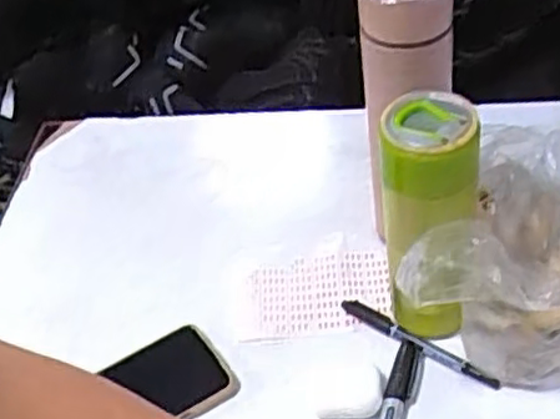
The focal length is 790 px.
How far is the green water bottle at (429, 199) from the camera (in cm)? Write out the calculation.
Opposite edges: (427, 90), (427, 338)
Actual size across the view ≈ 17.6 cm
Size in the image = 338 − 90 = 248 px
Depth = focal length × actual size / size in the image = 790 × 17.6 / 248 = 56.1 cm
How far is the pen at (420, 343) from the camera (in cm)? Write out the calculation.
Opposite edges: (342, 301), (500, 388)
Actual size across the view ≈ 13.9 cm
Size in the image = √((500 − 342)² + (388 − 301)²) = 180 px
Depth = focal length × actual size / size in the image = 790 × 13.9 / 180 = 61.0 cm
